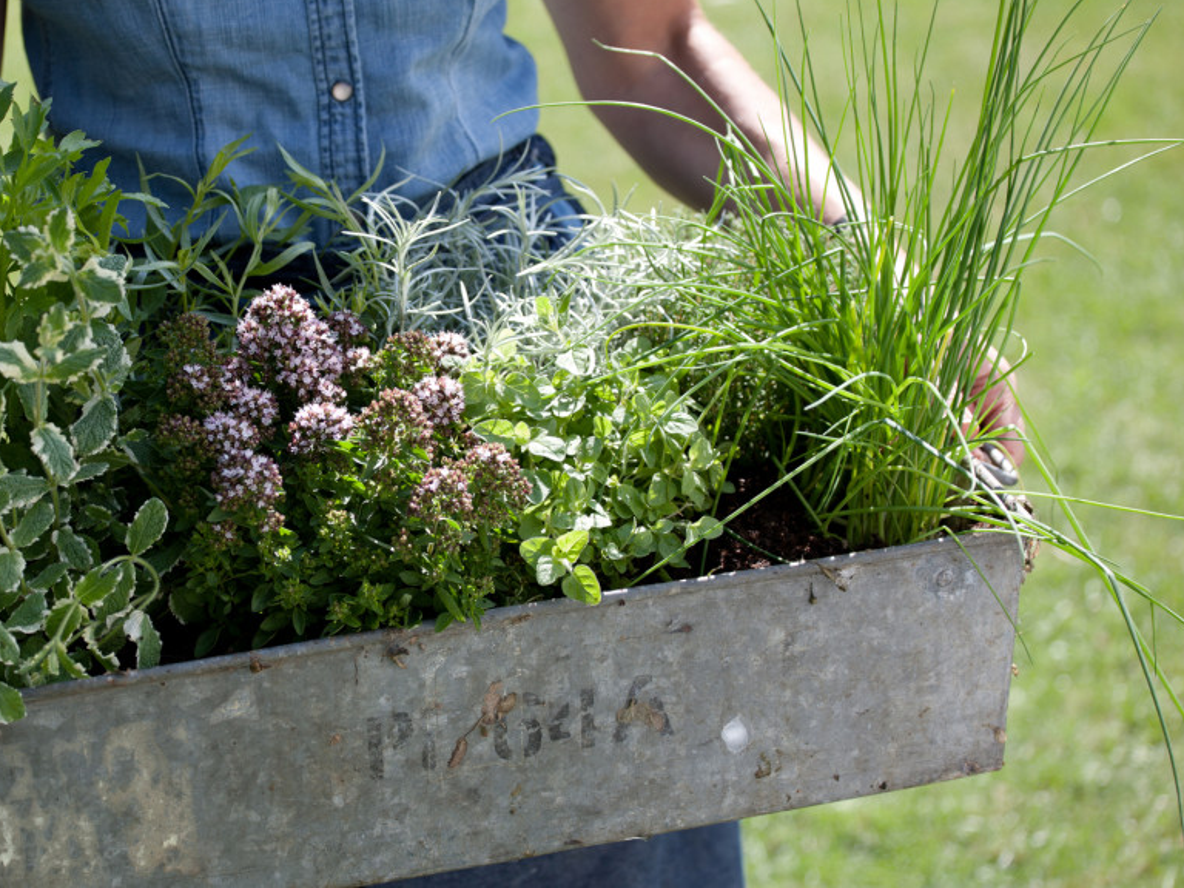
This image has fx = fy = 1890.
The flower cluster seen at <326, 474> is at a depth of 100 cm.
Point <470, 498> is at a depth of 94 cm.
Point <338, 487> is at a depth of 100 cm.
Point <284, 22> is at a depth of 118 cm.
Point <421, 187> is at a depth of 123 cm.
